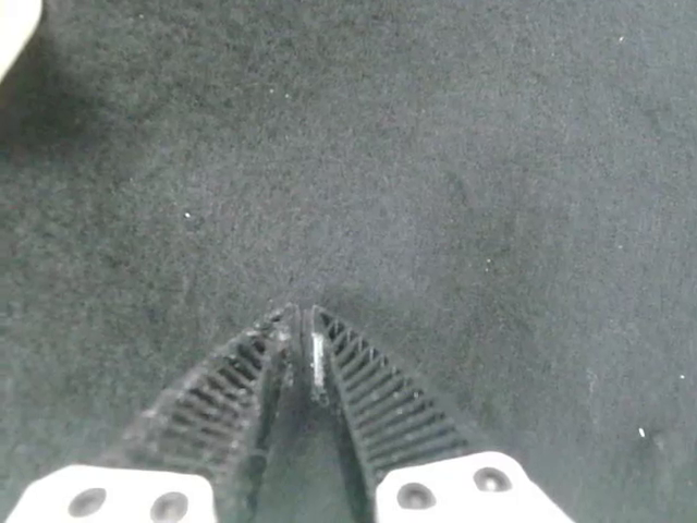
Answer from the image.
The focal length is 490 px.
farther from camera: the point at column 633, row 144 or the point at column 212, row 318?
the point at column 633, row 144
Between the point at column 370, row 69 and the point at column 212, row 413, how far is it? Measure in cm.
11.8 centimeters
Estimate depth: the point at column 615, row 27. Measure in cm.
19.7 centimeters
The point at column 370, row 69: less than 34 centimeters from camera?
yes
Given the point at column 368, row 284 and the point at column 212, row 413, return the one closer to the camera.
the point at column 212, row 413
